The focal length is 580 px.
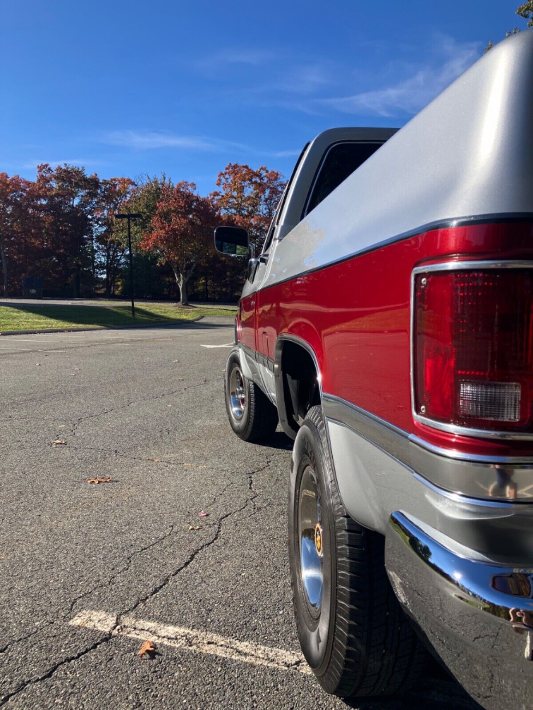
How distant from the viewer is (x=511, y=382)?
1210 millimetres

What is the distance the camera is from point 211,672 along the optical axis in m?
2.15

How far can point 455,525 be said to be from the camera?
1.21 m

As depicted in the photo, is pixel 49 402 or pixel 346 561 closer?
pixel 346 561

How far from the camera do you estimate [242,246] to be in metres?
5.25

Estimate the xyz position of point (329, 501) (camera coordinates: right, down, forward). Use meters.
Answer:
(0.20, 0.47, 1.89)

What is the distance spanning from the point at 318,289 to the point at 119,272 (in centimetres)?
5448

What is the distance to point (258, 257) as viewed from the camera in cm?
436

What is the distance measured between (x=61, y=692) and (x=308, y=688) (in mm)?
867

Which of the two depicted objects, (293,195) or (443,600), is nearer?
(443,600)

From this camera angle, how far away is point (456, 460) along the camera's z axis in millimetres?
1213

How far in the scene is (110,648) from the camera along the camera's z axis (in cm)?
229

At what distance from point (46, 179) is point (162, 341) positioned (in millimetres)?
40662

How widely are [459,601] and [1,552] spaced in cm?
267

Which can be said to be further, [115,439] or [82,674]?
[115,439]

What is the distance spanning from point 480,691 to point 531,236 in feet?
3.17

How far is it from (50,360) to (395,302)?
10.7m

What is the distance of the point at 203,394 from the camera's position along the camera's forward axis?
7.71m

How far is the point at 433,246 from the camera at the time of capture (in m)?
1.27

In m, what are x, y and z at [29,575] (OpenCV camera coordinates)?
(-1.16, 1.07, 2.85)

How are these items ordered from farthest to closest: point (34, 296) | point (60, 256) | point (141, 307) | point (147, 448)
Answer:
point (60, 256)
point (34, 296)
point (141, 307)
point (147, 448)

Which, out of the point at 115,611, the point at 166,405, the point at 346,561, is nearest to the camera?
the point at 346,561

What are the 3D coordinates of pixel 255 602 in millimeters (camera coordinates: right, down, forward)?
(-51, 1111, 2621)
